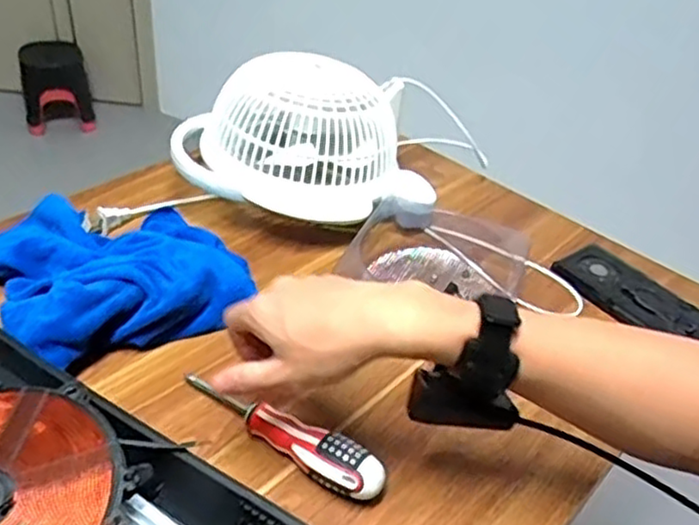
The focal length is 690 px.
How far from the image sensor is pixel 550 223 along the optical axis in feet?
2.68

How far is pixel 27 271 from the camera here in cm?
62.4

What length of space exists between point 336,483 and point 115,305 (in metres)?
0.24

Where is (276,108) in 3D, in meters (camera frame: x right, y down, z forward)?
(-0.075, -0.158, 0.709)

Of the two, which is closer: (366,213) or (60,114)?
(366,213)

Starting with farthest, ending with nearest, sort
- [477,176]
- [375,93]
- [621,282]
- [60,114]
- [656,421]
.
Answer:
1. [60,114]
2. [477,176]
3. [375,93]
4. [621,282]
5. [656,421]

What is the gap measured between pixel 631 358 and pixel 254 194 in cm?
42.6

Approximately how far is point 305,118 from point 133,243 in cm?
21.0

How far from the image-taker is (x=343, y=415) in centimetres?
57.6

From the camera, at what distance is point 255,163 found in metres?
0.72

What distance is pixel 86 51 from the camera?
102.63 inches

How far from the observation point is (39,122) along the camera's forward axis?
2381 mm

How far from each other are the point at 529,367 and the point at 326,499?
0.18m

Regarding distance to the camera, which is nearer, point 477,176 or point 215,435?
point 215,435

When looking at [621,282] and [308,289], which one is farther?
[621,282]

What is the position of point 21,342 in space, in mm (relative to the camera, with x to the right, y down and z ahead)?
(-247, 60, 527)

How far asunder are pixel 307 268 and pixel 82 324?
0.24 m

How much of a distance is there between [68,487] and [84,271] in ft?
0.74

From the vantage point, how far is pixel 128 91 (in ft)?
8.69

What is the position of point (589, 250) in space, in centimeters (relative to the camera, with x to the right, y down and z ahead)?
(26.8, -1.3, 75.9)

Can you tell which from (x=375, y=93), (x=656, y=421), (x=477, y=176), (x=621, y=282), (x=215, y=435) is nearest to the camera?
(x=656, y=421)

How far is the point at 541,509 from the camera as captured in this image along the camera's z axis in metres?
0.50

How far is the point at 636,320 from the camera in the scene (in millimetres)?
670
